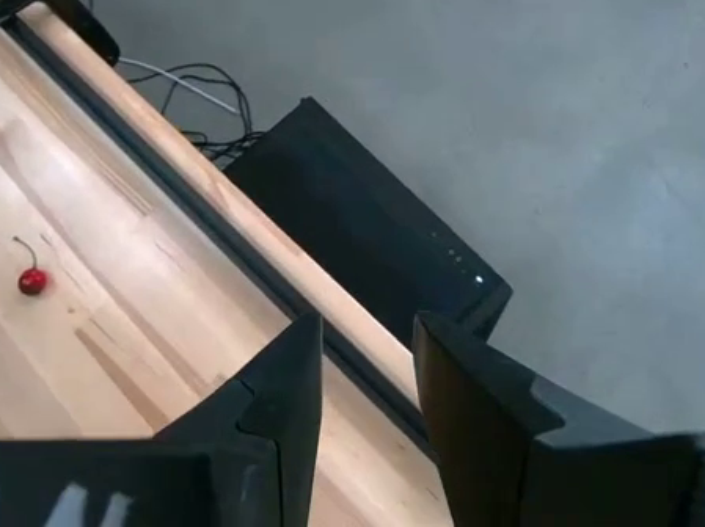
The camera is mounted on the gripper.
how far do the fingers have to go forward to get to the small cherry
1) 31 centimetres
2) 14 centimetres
1) 31 centimetres

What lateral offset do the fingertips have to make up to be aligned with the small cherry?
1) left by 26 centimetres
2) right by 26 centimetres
1) left by 26 centimetres

